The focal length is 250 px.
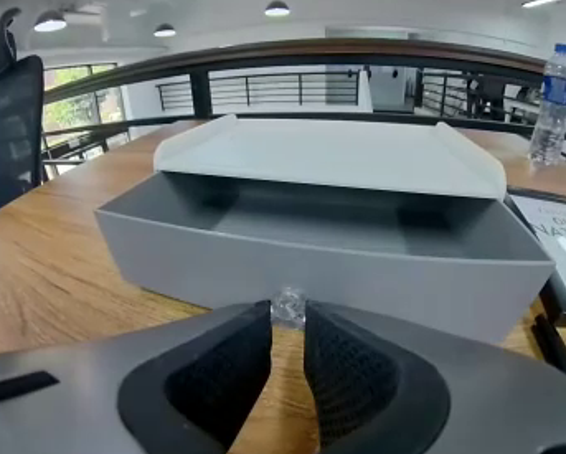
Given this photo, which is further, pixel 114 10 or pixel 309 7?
pixel 309 7

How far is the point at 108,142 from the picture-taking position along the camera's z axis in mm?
5038

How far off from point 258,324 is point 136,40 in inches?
278.79

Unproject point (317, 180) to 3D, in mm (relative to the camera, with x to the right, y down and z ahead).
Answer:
(21, -27, 146)

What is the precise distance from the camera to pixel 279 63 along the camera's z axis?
0.669m

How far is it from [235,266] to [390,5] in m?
6.424

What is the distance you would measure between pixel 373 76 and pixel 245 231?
6447 mm

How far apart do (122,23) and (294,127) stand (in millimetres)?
6368

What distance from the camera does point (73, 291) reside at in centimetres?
16.1

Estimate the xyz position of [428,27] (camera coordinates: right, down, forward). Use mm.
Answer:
(3307, -4383, 3945)

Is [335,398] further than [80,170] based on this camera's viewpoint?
No

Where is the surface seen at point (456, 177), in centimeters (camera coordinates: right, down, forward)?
(11.3, -2.9, 13.9)

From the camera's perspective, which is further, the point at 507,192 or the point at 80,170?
the point at 80,170

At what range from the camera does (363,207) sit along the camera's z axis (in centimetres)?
21.3

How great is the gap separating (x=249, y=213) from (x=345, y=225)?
0.269 ft

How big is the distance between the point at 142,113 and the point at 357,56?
7126 millimetres

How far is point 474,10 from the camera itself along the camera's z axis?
330.3cm

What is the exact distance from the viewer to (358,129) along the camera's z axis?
8.61 inches

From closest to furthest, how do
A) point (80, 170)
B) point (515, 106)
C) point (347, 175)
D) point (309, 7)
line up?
1. point (347, 175)
2. point (80, 170)
3. point (515, 106)
4. point (309, 7)

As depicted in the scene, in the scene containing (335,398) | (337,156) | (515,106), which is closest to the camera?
(335,398)

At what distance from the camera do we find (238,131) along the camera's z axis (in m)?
0.240

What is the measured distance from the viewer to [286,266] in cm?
11.9

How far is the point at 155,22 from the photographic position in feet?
14.474
